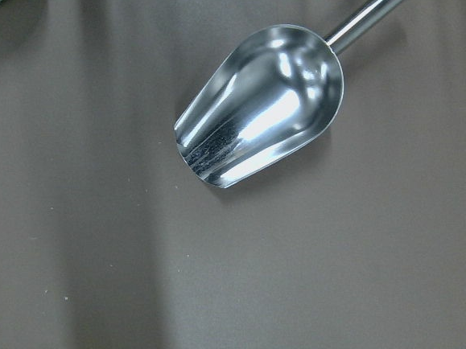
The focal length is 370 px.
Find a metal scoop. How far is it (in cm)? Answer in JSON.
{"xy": [261, 104], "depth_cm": 30.9}
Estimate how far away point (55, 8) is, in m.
0.333
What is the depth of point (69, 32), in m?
0.334
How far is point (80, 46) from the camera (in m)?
0.334
